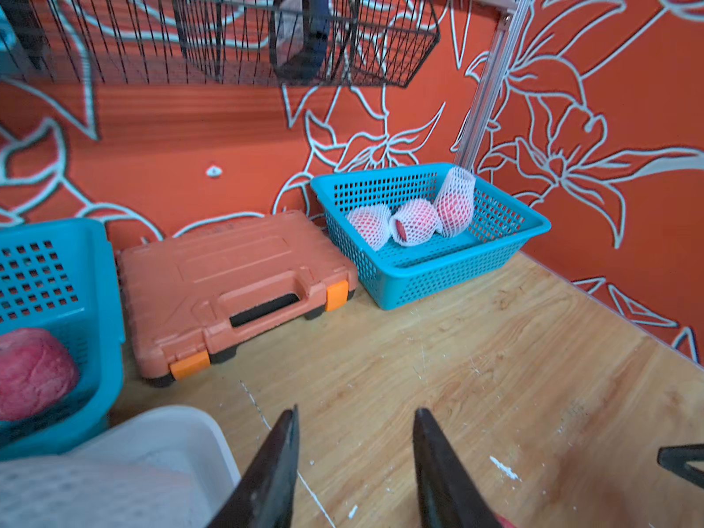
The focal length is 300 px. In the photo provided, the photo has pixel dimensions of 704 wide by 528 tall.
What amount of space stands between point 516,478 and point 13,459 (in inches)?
15.46

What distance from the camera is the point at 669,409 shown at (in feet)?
1.22

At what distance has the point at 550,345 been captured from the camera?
0.43m

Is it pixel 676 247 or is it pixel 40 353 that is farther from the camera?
pixel 676 247

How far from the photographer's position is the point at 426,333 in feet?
1.38

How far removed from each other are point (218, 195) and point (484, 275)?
465mm

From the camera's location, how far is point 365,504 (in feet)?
0.88

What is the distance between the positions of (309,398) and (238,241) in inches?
9.01

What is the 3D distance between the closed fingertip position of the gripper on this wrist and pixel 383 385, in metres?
0.28

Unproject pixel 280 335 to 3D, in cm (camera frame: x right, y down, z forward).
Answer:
(-9.2, 8.6, 39.0)

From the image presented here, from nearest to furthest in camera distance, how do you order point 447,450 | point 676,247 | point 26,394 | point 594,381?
point 447,450 < point 26,394 < point 594,381 < point 676,247

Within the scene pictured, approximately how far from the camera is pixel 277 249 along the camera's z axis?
1.406 ft

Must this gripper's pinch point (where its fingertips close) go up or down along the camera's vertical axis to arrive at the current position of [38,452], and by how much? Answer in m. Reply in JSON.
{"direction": "down", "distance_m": 0.061}

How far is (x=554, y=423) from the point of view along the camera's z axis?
343mm

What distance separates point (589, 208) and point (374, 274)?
471mm

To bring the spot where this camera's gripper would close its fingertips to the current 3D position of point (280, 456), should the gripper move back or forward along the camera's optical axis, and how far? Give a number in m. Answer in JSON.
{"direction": "back", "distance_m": 0.022}

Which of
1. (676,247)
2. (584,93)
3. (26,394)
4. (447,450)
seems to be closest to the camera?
(447,450)

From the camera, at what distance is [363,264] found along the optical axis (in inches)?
16.61

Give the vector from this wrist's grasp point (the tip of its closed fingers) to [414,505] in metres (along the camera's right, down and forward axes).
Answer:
(0.055, 0.156, 0.175)

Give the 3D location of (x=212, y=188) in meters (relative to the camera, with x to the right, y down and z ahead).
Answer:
(-0.203, -0.103, 0.434)

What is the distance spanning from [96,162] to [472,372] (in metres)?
0.51

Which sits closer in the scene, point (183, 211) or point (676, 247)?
point (183, 211)

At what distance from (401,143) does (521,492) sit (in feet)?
1.78

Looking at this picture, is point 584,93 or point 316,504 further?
point 584,93

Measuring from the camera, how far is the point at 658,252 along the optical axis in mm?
498

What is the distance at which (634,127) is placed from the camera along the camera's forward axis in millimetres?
480

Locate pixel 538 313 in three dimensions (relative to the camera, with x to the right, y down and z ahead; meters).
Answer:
(0.304, 0.075, 0.477)
